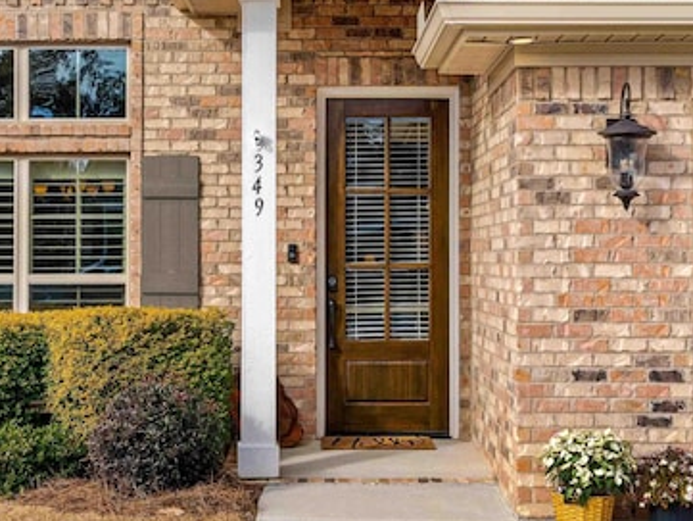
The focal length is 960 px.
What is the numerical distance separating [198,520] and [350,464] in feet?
4.82

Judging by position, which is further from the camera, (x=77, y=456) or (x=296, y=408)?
(x=296, y=408)

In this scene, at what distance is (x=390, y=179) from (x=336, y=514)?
2.62 m

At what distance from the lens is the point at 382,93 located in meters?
6.66

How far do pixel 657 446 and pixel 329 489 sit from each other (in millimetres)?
1796

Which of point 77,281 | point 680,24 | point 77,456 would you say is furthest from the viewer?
point 77,281

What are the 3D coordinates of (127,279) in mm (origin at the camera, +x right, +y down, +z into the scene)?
(-1508, 132, 6557)

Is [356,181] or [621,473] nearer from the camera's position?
[621,473]

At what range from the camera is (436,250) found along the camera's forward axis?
6.80 m

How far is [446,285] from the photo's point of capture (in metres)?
6.80

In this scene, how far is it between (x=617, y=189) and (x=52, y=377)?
3.43 metres

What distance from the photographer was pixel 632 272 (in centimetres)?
502

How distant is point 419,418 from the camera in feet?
22.3

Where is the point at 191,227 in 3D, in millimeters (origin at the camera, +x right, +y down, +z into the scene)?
(-1060, -222, 6500)

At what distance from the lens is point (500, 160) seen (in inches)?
217

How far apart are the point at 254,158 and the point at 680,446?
279 centimetres

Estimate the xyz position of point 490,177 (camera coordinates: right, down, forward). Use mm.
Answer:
(869, -501, 5864)

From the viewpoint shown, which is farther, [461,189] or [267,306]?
[461,189]

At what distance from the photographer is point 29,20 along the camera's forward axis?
643cm

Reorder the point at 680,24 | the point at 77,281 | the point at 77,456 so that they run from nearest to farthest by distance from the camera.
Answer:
the point at 680,24 → the point at 77,456 → the point at 77,281

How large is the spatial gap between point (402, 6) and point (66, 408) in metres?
3.44

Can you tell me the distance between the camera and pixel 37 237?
21.5 ft

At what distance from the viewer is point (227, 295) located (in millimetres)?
6573
